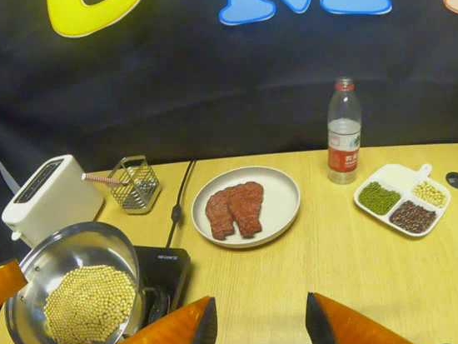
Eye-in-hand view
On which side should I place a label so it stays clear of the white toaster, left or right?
right

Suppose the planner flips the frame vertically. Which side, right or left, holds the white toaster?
left

